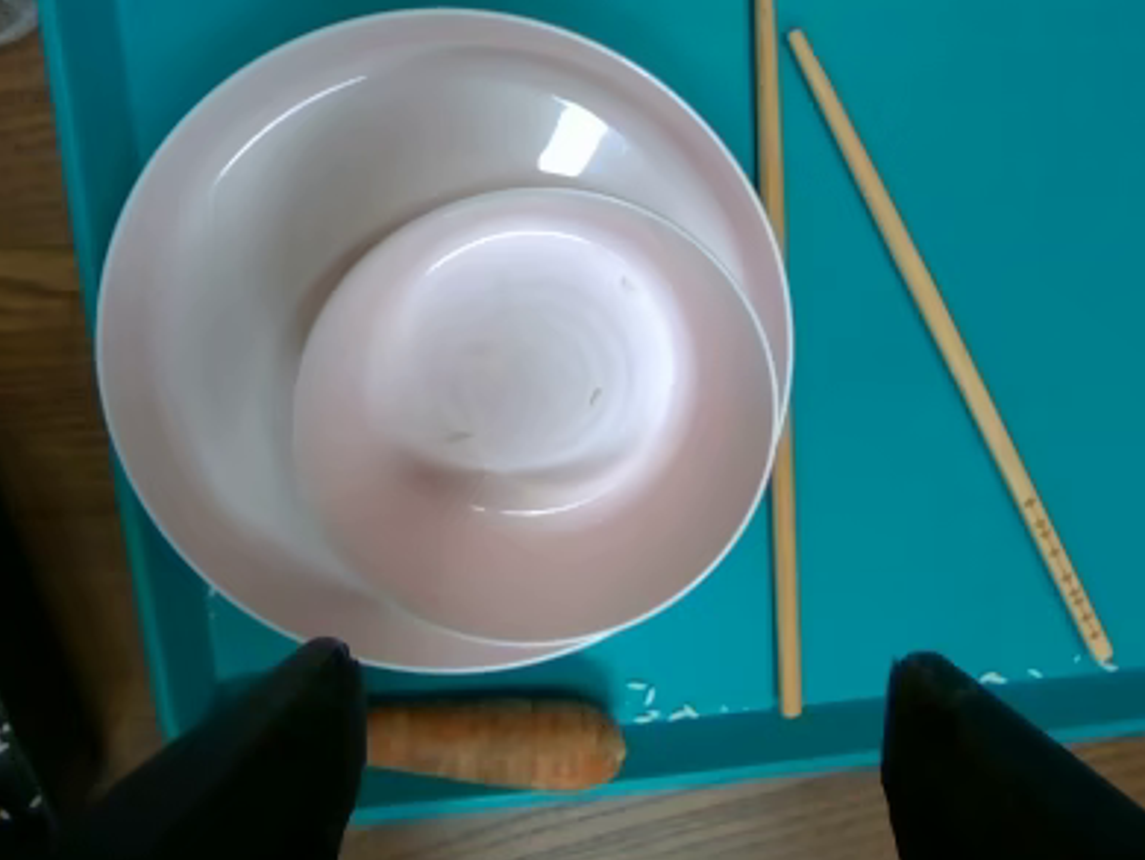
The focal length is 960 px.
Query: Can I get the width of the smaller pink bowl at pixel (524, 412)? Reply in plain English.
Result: Width-wise, the smaller pink bowl at pixel (524, 412) comes in at 4.9 in.
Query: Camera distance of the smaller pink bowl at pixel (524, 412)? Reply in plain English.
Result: From where the picture was taken, the smaller pink bowl at pixel (524, 412) is about 11.1 in away.
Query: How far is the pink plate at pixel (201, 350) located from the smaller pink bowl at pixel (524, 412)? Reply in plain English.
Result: The vector from the pink plate at pixel (201, 350) to the smaller pink bowl at pixel (524, 412) has a length of 3.5 in.
